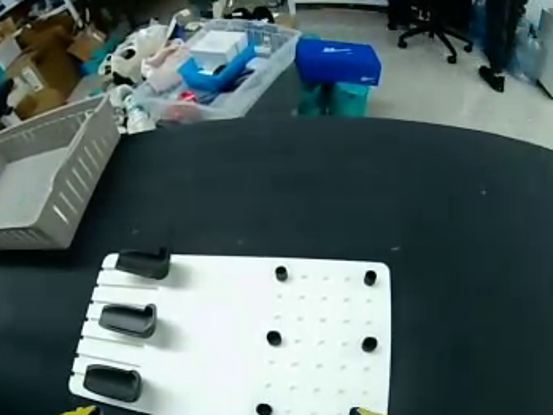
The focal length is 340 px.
Input: What distance separates the point at (x=475, y=267) from the camera? Report lengths in mm. A rough figure will do.
Output: roughly 297 millimetres
Input: Is the point at (x=496, y=401) nearer to the camera than the point at (x=510, y=326), or the other way round?
Output: the point at (x=496, y=401)
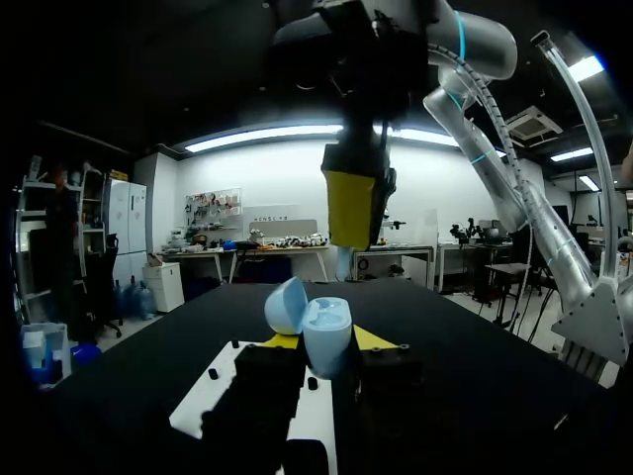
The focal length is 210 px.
Input: What distance separates the point at (x=278, y=170) from the camera? Report lengths in mm. A rough figure will do.
Output: roughly 3123 millimetres
Input: Is the point at (x=459, y=251) nearer to the camera than the point at (x=345, y=195), or the other way round?
Output: the point at (x=345, y=195)
